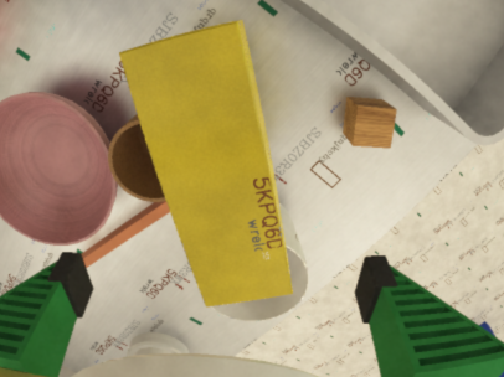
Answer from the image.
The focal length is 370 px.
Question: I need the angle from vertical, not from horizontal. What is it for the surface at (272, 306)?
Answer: 2°

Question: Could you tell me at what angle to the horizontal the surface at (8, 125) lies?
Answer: 49°

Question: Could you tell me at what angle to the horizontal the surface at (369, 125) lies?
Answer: 0°

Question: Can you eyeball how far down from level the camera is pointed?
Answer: 63°

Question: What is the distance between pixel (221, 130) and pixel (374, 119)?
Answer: 203 mm

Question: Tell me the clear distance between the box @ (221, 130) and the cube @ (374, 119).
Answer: 71 mm

